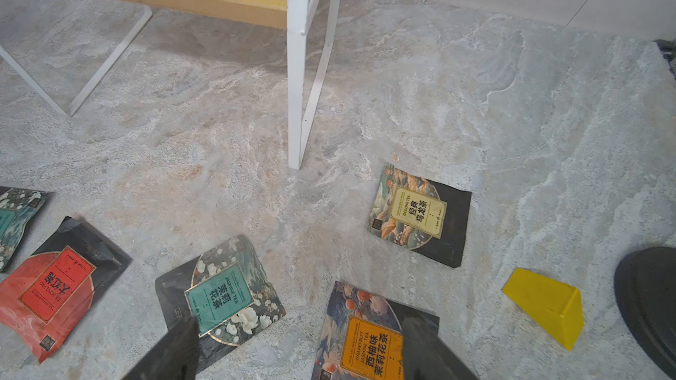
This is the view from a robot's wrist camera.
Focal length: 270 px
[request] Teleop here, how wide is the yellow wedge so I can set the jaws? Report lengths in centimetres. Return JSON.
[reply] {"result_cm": 3.7}
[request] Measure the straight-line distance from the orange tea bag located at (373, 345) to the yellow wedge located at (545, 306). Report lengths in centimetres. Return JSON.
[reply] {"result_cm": 14.1}
